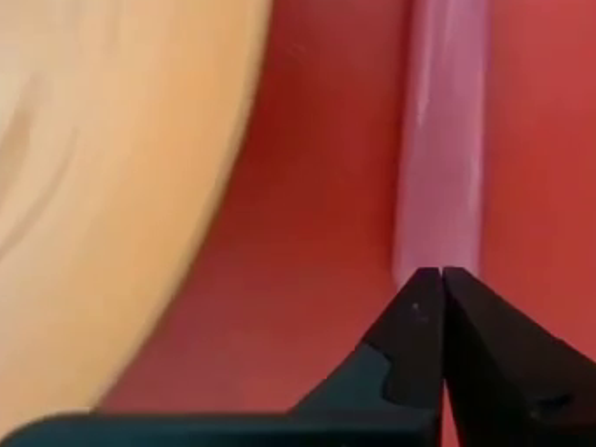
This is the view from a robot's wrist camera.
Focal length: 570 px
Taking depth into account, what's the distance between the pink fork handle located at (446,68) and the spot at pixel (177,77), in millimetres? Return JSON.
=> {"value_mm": 55}
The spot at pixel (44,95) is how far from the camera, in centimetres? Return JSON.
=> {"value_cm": 11.9}
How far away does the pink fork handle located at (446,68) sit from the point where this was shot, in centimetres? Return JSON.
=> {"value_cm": 11.4}
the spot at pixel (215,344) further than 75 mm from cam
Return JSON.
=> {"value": true}
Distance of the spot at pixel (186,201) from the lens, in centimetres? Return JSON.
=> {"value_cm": 12.2}
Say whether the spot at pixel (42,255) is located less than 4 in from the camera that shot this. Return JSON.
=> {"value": false}
